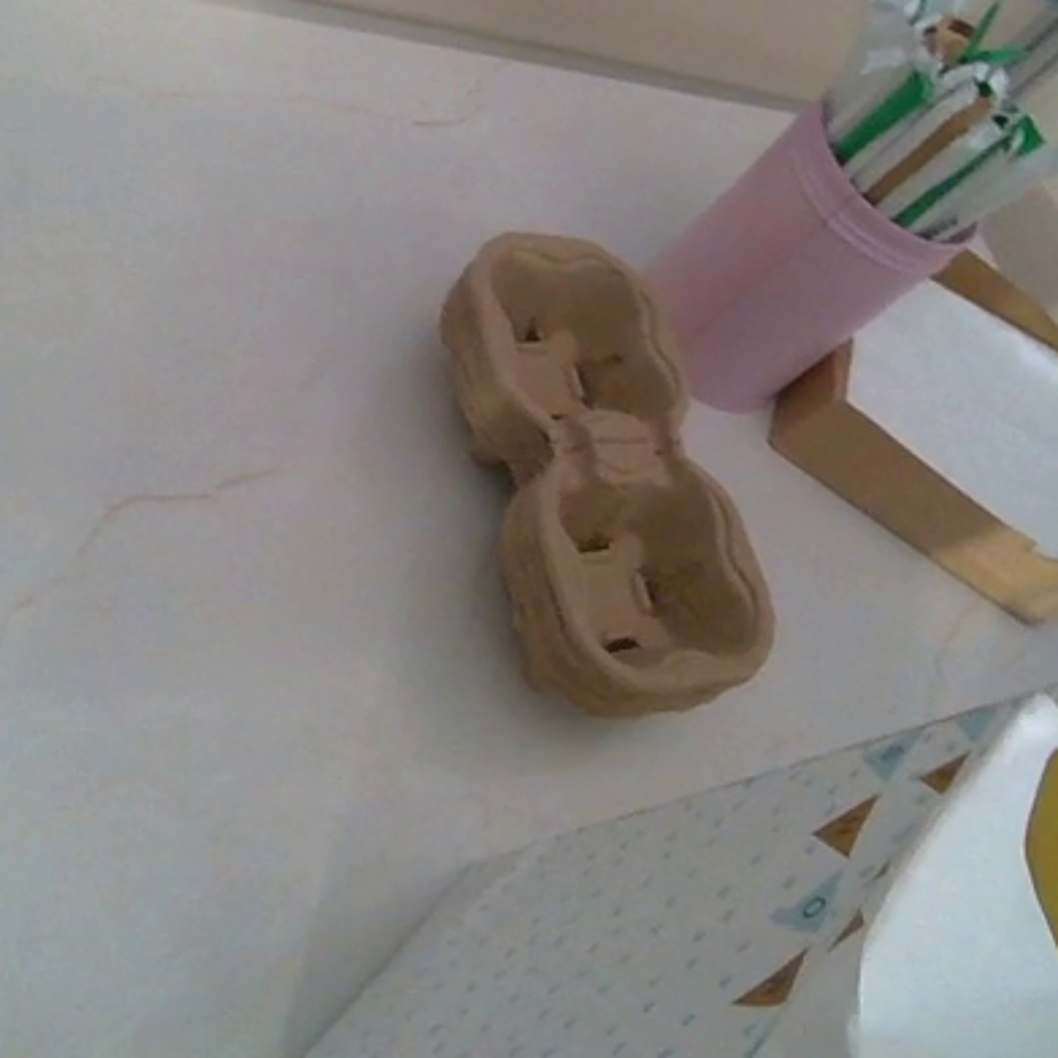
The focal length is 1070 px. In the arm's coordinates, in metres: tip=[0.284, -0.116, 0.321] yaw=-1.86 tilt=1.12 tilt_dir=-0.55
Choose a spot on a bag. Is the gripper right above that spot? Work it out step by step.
Bag: at (699, 951)
Going straight down, the gripper lands at: (28, 1044)
Error right in the image ≈ 0.093 m
Error up in the image ≈ 0.005 m
Image right, in the arm's axes = (cos(yaw), sin(yaw)) = (cos(-1.86), sin(-1.86)) = (-0.285, -0.958)
Image up, in the arm's axes = (-sin(yaw), cos(yaw)) = (0.958, -0.285)
Move = error right × image right + error up × image up = 0.093 × (-0.285, -0.958) + 0.005 × (0.958, -0.285) = (-0.022, -0.091) m
Target = tip + move = (0.284, -0.116) + (-0.022, -0.091) = (0.262, -0.207) m
Length of the move = √((-0.022)² + (-0.091)²) = 0.094 m
Lined up (within 0.02 m)? 0.094 ≥ 0.02, so no
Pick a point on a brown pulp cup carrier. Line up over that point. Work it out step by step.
Brown pulp cup carrier: at (604, 480)
Going straight down, the gripper lands at: (28, 1044)
Error right in the image ≈ 0.172 m
Error up in the image ≈ 0.203 m
Image right, in the arm's axes = (cos(yaw), sin(yaw)) = (cos(-1.86), sin(-1.86)) = (-0.285, -0.958)
Image up, in the arm's axes = (-sin(yaw), cos(yaw)) = (0.958, -0.285)
Move = error right × image right + error up × image up = 0.172 × (-0.285, -0.958) + 0.203 × (0.958, -0.285) = (0.145, -0.223) m
Target = tip + move = (0.284, -0.116) + (0.145, -0.223) = (0.429, -0.339) m
Length of the move = √(0.145² + (-0.223)²) = 0.266 m
Lined up already (within 0.02 m)? 0.266 ≥ 0.02, so no
